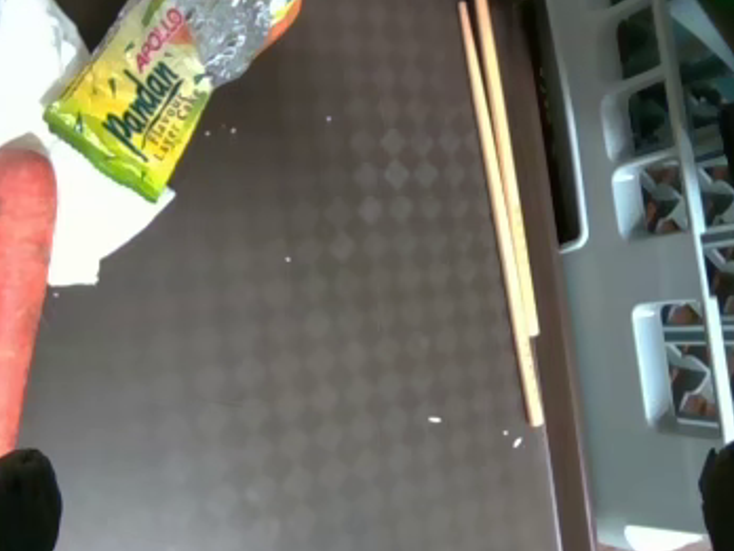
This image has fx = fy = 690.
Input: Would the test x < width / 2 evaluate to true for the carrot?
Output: yes
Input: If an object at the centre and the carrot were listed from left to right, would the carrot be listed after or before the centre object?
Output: before
